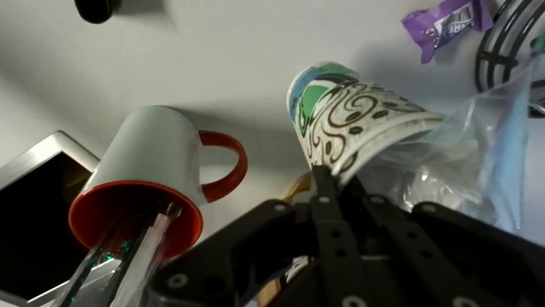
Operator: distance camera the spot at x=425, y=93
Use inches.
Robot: Roughly 12.4 inches
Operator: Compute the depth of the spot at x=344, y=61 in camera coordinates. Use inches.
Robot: Roughly 11.1 inches
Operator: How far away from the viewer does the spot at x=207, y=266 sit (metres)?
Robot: Roughly 0.089 metres
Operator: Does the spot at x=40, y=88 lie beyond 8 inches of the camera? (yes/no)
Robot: Yes
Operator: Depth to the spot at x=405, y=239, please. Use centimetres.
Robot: Roughly 9.5 centimetres
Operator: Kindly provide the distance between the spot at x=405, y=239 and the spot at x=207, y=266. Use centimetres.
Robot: Roughly 5.9 centimetres
